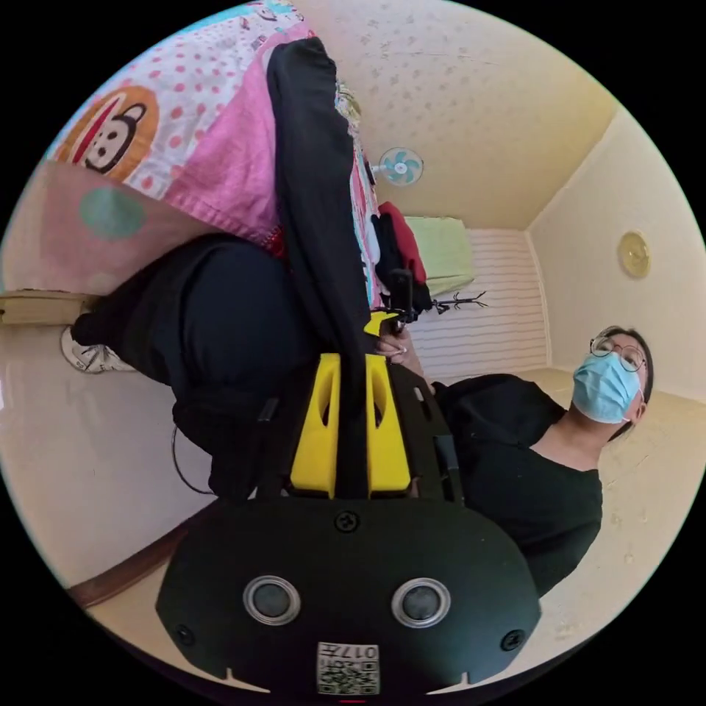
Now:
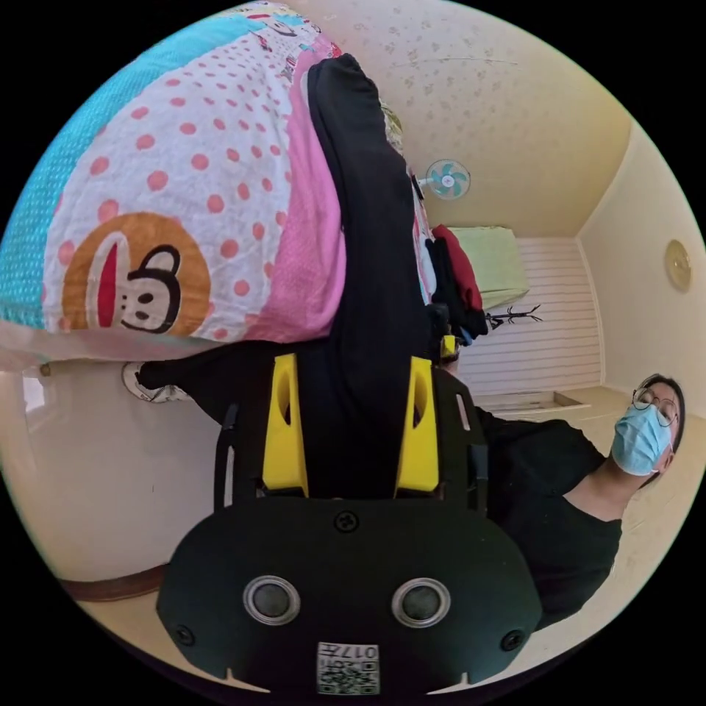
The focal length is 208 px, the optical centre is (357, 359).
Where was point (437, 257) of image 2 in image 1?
[382, 230]
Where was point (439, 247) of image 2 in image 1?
[384, 222]
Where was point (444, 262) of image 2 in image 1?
[388, 235]
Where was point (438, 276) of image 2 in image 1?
[382, 247]
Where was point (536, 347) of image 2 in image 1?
[482, 332]
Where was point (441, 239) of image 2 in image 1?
[386, 215]
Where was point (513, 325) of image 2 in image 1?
[459, 310]
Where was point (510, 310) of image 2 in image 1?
[456, 296]
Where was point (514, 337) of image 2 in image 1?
[459, 322]
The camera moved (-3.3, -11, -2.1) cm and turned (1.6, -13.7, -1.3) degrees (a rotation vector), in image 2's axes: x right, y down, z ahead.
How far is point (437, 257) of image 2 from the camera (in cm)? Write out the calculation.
In image 1: (382, 230)
Lens distortion: too large to triangulate
Estimated depth ≈ 80.4 cm
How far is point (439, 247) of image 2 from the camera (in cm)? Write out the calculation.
In image 1: (384, 222)
Lens distortion: too large to triangulate
Estimated depth ≈ 80.1 cm
